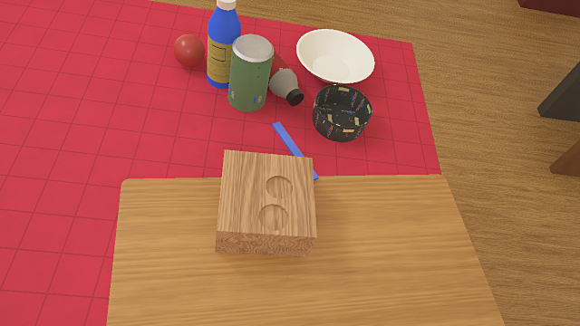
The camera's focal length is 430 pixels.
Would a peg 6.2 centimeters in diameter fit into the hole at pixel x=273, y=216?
no

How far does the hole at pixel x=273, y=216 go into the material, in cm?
approximately 0.6 centimeters

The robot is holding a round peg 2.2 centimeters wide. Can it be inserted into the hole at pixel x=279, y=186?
yes

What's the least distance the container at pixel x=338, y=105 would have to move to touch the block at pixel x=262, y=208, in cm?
approximately 9.9 centimeters

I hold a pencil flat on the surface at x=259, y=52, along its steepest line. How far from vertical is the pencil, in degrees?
approximately 90 degrees

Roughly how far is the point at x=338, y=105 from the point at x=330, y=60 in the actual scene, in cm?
approximately 12.4 centimeters

